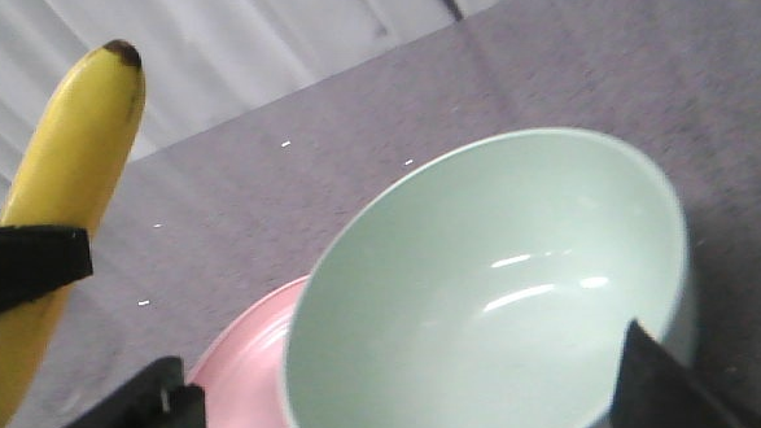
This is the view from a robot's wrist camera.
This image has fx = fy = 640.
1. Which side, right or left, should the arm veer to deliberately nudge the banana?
left
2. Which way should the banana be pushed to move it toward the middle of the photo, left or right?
right
